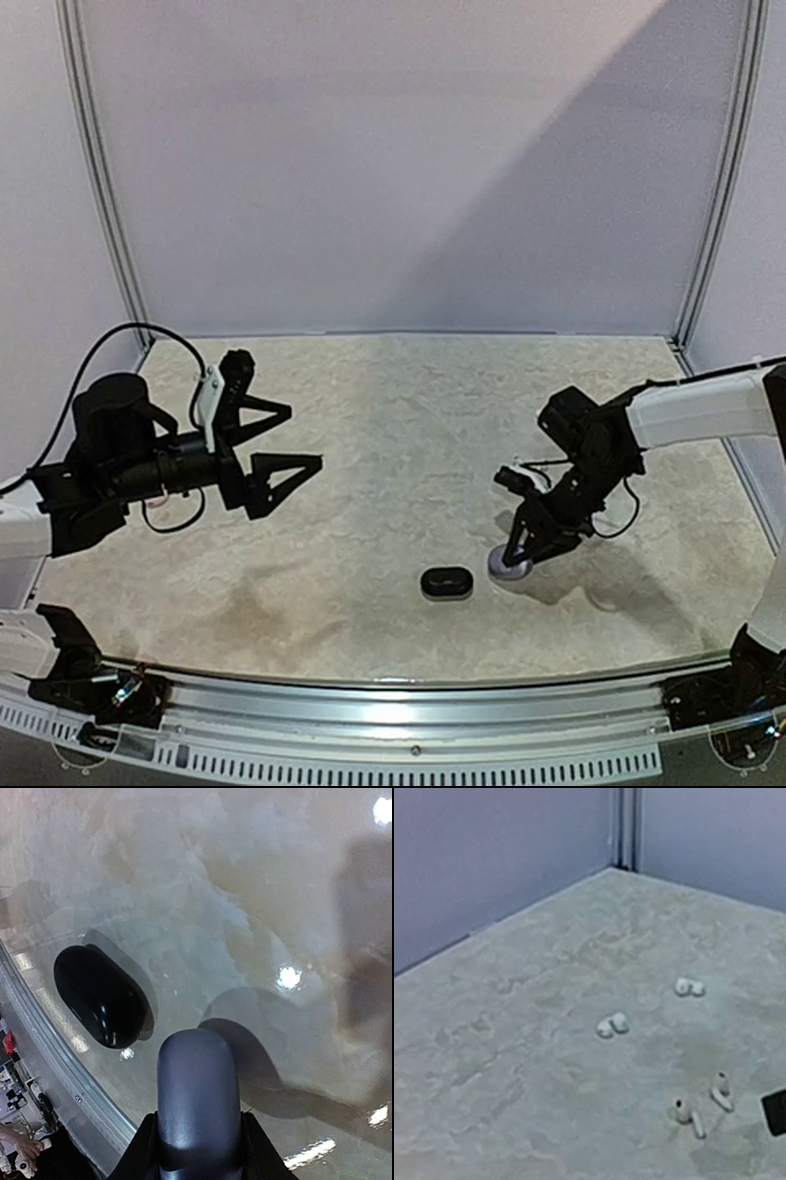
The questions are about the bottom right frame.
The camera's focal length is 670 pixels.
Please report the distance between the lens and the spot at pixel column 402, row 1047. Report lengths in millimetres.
572mm
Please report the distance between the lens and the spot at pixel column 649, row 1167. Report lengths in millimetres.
438mm
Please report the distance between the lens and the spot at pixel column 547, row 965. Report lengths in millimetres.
692mm
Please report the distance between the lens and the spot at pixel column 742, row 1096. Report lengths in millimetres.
498mm
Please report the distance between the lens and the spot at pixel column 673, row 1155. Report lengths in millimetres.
446mm
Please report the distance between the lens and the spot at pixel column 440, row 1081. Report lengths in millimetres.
531mm
